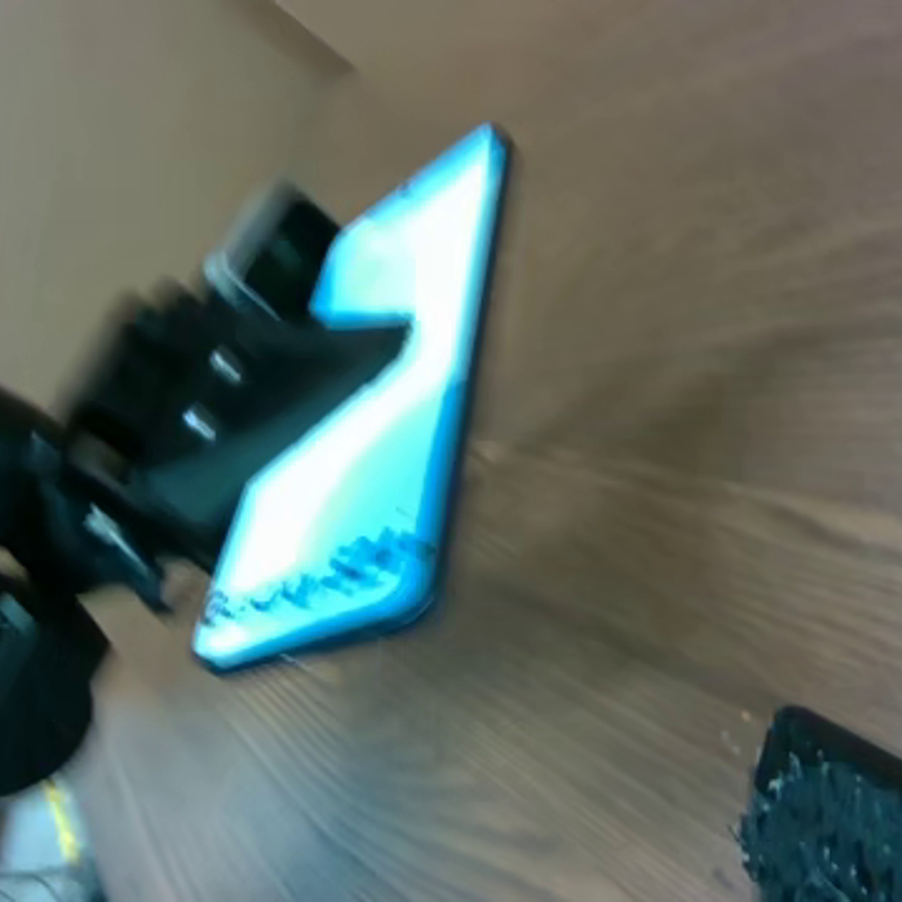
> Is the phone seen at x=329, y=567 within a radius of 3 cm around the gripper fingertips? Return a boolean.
False
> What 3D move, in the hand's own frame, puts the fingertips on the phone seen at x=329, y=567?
0.9 cm left, then 2.8 cm down, then 8.1 cm forward
